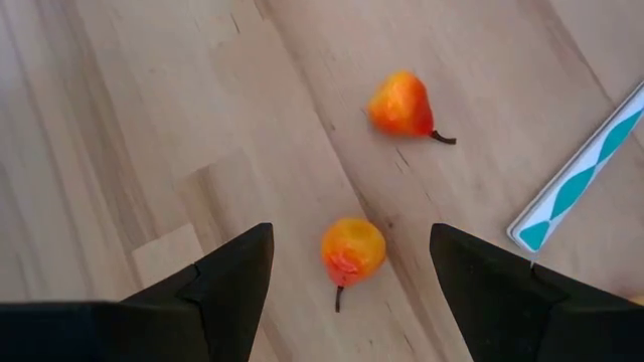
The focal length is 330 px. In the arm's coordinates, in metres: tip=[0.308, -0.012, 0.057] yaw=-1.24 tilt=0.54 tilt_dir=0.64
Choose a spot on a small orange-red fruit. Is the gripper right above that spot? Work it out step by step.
Small orange-red fruit: at (351, 250)
Where the gripper would land: (363, 240)
Error right in the image ≈ -0.005 m
Error up in the image ≈ -0.005 m
Image right, in the arm's axes = (cos(yaw), sin(yaw)) = (cos(-1.24), sin(-1.24)) = (0.325, -0.946)
Image up, in the arm's axes = (-sin(yaw), cos(yaw)) = (0.946, 0.325)
Move = error right × image right + error up × image up = -0.005 × (0.325, -0.946) + (-0.005) × (0.946, 0.325) = (-0.006, 0.003) m
Goal = tip + move = (0.308, -0.012) + (-0.006, 0.003) = (0.302, -0.009) m
Length of the move = √((-0.006)² + 0.003²) = 0.007 m
Lined up (within 0.02 m)? 0.007 < 0.02, so yes
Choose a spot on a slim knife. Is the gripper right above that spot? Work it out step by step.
Slim knife: at (582, 172)
Where the gripper would land: (363, 240)
Error right in the image ≈ 0.103 m
Error up in the image ≈ 0.031 m
Image right, in the arm's axes = (cos(yaw), sin(yaw)) = (cos(-1.24), sin(-1.24)) = (0.325, -0.946)
Image up, in the arm's axes = (-sin(yaw), cos(yaw)) = (0.946, 0.325)
Move = error right × image right + error up × image up = 0.103 × (0.325, -0.946) + 0.031 × (0.946, 0.325) = (0.063, -0.087) m
Goal = tip + move = (0.308, -0.012) + (0.063, -0.087) = (0.371, -0.099) m
Length of the move = √(0.063² + (-0.087)²) = 0.107 m
Lined up (within 0.02 m)? 0.107 ≥ 0.02, so no
